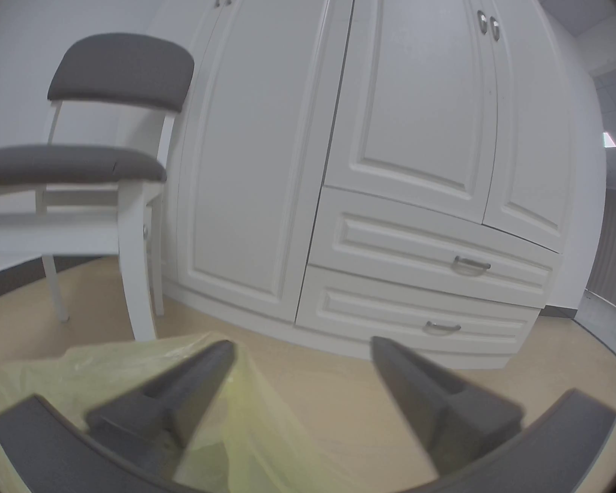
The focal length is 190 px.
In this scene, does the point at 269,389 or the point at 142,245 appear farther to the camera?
the point at 269,389

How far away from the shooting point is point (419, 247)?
1.354 feet

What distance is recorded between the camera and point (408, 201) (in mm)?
397

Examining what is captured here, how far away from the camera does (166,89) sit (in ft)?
1.042

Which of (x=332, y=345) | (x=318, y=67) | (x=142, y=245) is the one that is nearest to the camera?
(x=142, y=245)

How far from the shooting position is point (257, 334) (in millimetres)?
557

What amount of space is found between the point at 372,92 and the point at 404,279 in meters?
0.434

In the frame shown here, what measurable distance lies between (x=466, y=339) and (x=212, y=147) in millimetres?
888

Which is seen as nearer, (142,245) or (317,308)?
(142,245)

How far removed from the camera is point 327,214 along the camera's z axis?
0.430m

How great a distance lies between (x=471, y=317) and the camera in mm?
432

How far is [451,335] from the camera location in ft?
1.493

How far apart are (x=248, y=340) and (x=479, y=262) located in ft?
2.137

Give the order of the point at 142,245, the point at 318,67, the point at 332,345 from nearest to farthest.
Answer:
the point at 142,245, the point at 318,67, the point at 332,345

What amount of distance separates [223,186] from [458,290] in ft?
2.136

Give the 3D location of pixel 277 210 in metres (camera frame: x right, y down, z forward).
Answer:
(-0.070, -0.083, 0.449)

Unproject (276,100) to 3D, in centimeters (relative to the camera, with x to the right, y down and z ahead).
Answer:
(-7.1, -34.1, 38.5)

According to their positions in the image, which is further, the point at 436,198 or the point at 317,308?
the point at 317,308

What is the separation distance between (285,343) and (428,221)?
502 mm

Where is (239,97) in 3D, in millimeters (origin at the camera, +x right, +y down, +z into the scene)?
(-167, -371, 393)

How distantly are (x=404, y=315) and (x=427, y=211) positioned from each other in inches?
10.41

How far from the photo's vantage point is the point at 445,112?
334 millimetres

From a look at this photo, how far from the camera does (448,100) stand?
32.4 centimetres
